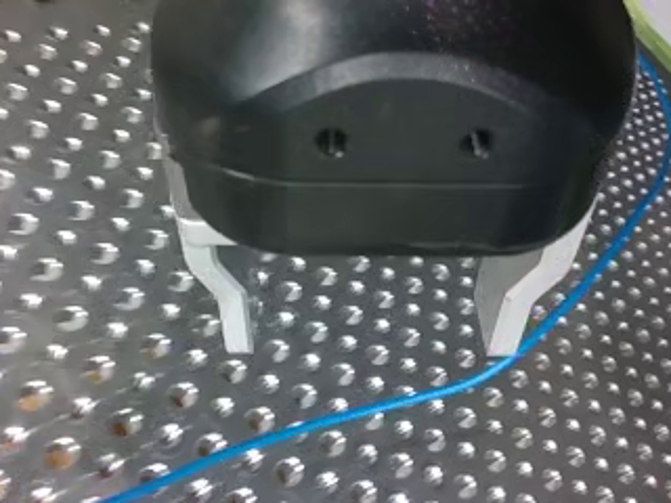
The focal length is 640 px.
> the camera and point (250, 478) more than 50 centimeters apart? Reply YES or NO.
NO
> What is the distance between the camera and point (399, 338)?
26.1 centimeters
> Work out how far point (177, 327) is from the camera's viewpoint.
22.2 centimeters
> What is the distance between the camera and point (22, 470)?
17.9 centimeters
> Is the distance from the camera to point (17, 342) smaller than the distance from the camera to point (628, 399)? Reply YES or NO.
YES
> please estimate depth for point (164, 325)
22.1 centimeters
